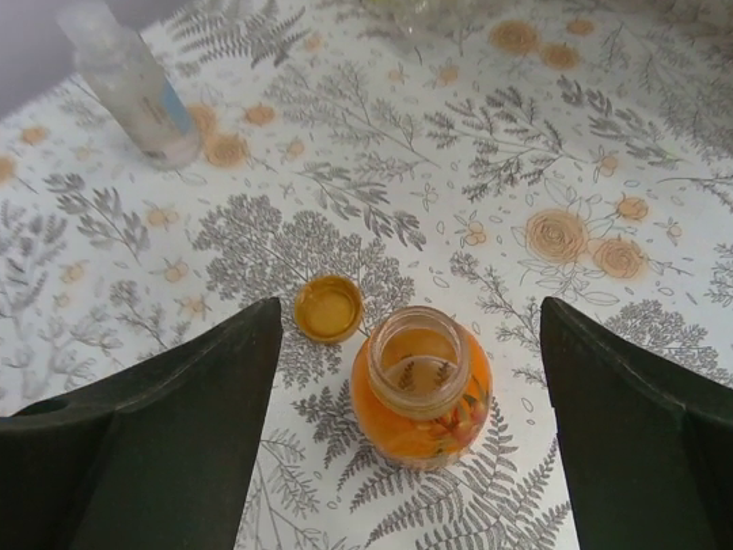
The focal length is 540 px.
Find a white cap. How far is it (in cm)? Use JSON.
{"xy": [86, 21], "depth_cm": 28.6}
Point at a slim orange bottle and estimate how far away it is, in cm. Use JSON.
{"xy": [421, 379], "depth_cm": 29.4}
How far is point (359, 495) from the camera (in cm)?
27.6
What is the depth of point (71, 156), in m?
0.390
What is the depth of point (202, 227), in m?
0.356
